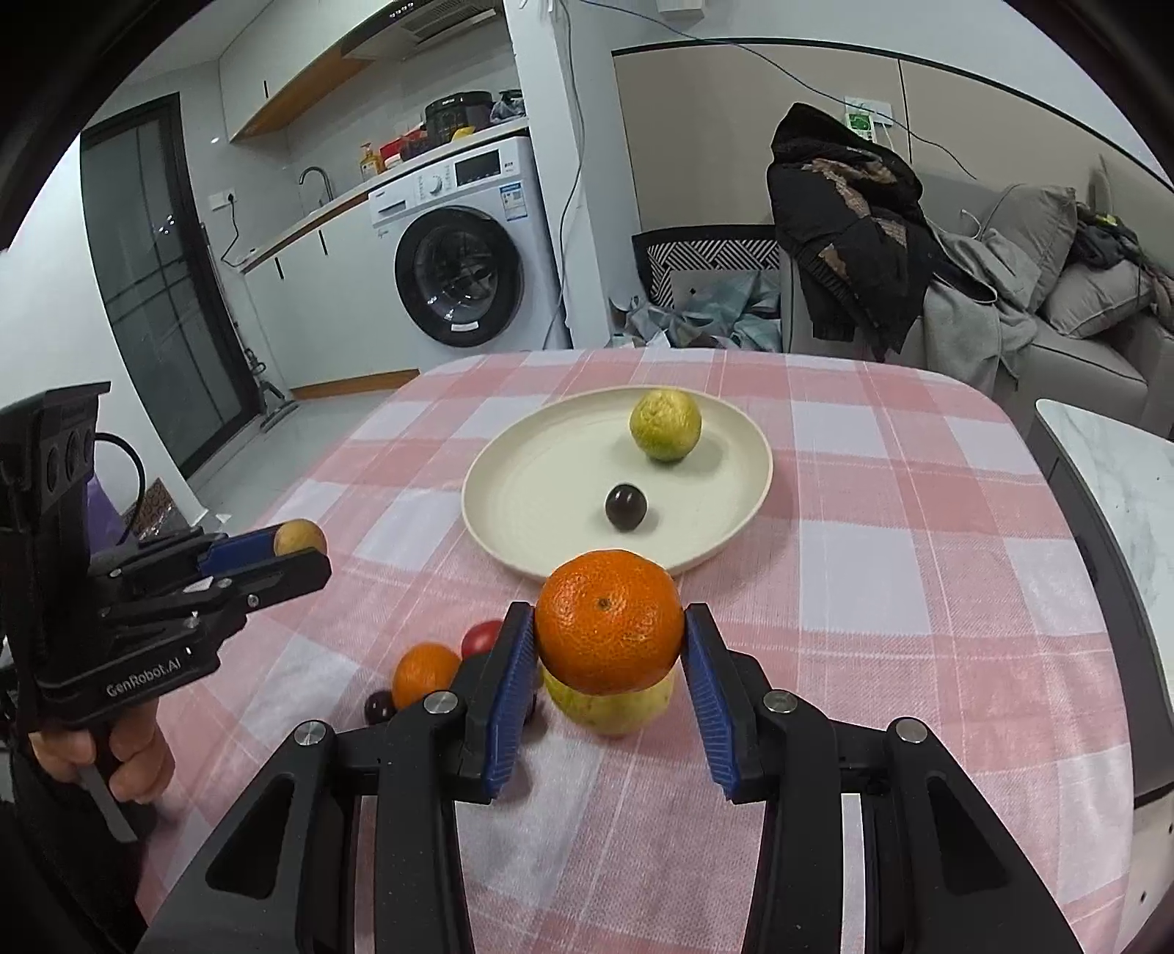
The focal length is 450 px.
Scanning upward from the bottom edge of the image, which of the yellow-green citrus or the orange mandarin near x=607, y=632 do you hit first? the orange mandarin
Is it true that the dark plum is anywhere but the right half of the image? yes
If a scanner bar swept this photo starting at its right side, which would it pass over sooner, the orange mandarin near x=607, y=632 or the dark plum? the orange mandarin
